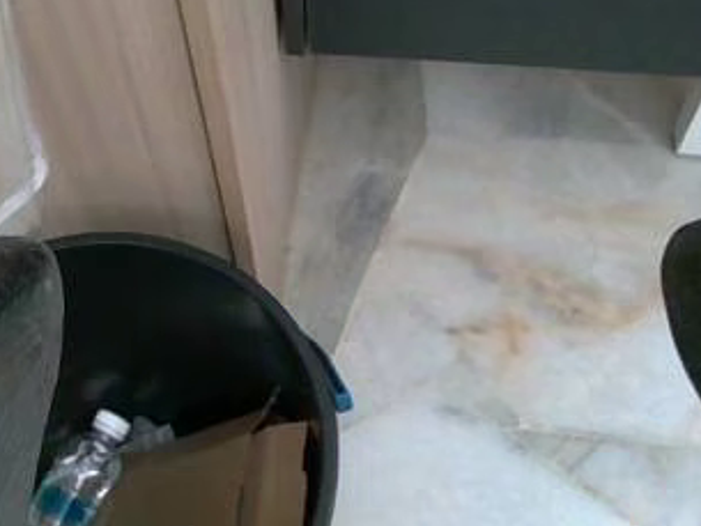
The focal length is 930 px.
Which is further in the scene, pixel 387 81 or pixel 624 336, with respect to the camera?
pixel 387 81

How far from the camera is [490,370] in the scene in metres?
0.83

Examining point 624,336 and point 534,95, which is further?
point 534,95

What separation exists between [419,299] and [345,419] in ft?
0.44

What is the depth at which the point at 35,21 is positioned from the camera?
500 millimetres

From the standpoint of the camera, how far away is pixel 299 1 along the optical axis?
2.160ft

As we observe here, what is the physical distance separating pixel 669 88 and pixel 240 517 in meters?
0.66

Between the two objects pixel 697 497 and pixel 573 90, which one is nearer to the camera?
pixel 697 497

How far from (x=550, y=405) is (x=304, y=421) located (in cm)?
31.5

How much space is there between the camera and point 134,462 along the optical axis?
2.375 feet

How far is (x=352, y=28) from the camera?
690 millimetres

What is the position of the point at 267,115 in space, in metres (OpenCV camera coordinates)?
(-0.062, -0.109, 0.683)

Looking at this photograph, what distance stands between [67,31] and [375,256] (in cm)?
43.9

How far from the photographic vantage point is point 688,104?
35.92 inches

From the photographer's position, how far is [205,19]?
48.8 centimetres

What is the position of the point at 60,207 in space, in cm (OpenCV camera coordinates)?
(-21.3, -4.0, 66.6)

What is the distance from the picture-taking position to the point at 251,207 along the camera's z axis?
25.94 inches
